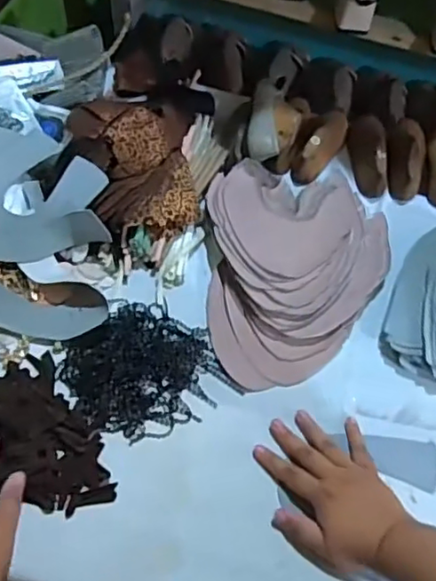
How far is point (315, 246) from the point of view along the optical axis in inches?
29.20

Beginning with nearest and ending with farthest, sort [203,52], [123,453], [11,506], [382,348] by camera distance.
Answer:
[11,506] → [123,453] → [382,348] → [203,52]

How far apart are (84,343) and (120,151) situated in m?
0.246

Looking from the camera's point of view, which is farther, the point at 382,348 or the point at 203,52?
the point at 203,52

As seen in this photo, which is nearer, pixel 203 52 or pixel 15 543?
pixel 15 543

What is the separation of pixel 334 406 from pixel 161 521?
0.227m

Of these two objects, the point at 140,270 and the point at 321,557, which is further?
the point at 140,270

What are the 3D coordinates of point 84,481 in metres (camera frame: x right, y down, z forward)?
(-0.138, 0.197, 0.632)

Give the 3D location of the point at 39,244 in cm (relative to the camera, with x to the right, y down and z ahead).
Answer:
(-21.8, -5.6, 72.6)

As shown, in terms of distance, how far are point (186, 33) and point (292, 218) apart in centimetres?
47.5

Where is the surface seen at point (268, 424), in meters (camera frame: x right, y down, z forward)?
(0.055, 0.147, 0.682)

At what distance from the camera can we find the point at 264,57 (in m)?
1.006

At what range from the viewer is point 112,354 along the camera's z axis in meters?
0.673

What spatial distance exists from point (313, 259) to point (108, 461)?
32.9 centimetres

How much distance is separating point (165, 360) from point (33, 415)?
0.512 feet

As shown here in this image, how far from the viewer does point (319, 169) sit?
83.0 centimetres

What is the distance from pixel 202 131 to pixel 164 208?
15.7 cm

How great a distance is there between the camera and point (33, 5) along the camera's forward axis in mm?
1084

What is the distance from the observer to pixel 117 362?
67.1cm

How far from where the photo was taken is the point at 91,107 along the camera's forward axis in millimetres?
780

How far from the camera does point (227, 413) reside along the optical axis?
0.684 metres

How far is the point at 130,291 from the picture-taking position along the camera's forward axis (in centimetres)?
73.9

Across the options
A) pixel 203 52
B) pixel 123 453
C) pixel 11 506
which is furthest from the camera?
pixel 203 52
